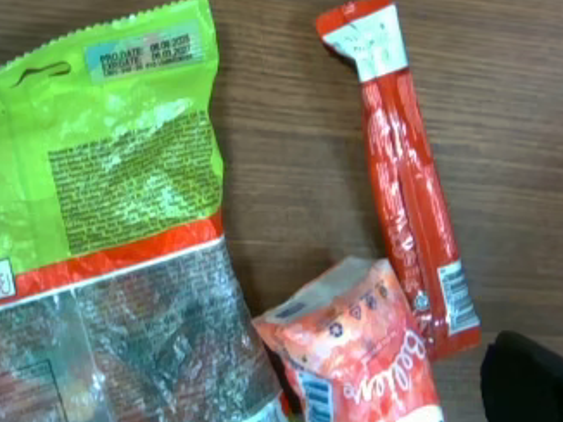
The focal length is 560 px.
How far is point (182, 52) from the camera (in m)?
0.196
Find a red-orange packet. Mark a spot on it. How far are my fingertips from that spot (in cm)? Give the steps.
Where the fingertips would meet: at (202, 364), depth ≈ 9.5 cm
Red-orange packet: at (356, 26), depth ≈ 21.8 cm
Ahead = object depth - fingertip depth = 21.8 - 9.5 = 12.3 cm
Right of the fingertips ≈ 5.9 cm
Down from the fingertips ≈ -8.8 cm
Total distance = √(ahead² + right² + down²) = √(12.3² + 5.9² + (-8.8)²) = 16.2 cm
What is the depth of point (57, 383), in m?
0.183
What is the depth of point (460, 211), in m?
0.242
